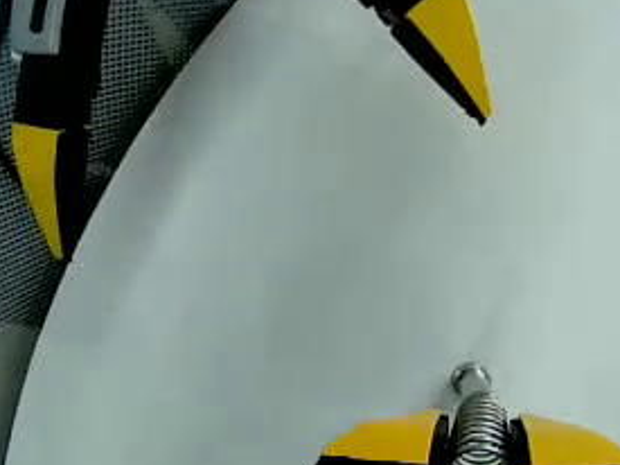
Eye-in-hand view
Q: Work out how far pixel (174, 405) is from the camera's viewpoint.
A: roughly 22.8 cm
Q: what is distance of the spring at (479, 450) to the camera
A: roughly 9.1 cm
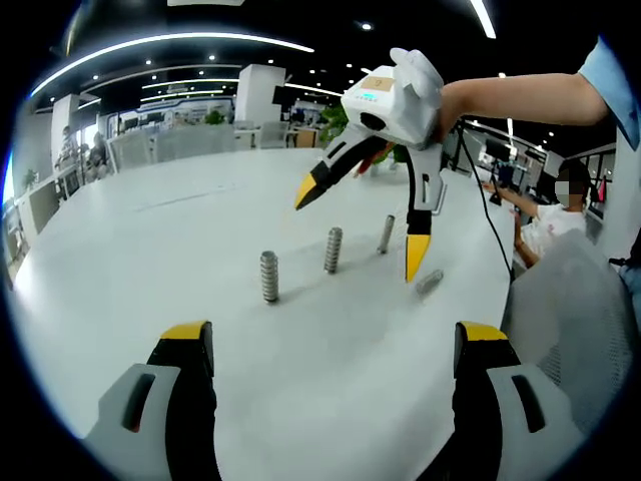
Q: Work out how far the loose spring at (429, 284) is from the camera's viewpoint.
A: roughly 24.0 cm
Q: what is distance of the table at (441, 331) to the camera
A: roughly 18.5 cm
